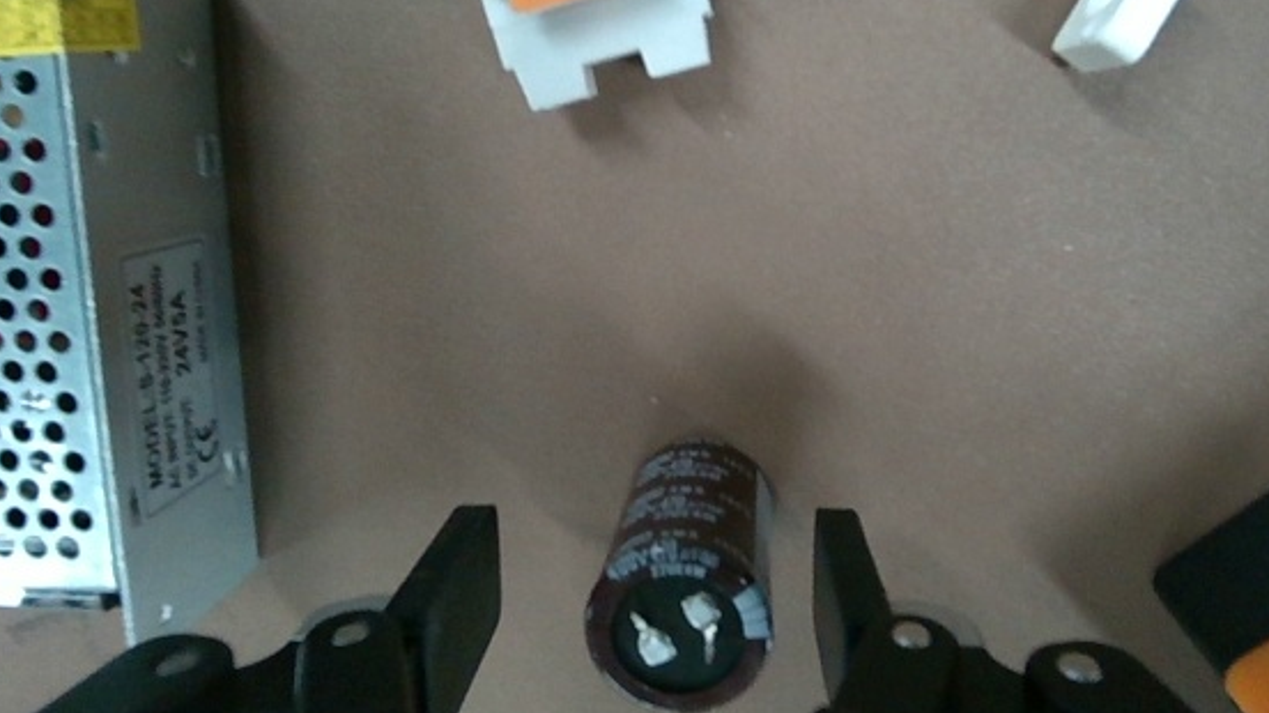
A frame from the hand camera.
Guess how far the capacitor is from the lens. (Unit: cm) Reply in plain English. Looking through the camera, the capacitor is about 13.0 centimeters away.
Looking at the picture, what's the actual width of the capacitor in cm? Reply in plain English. Measured across, the capacitor comes to 2.6 centimeters.
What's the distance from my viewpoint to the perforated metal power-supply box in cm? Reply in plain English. From where the picture was taken, the perforated metal power-supply box is about 14.2 centimeters away.
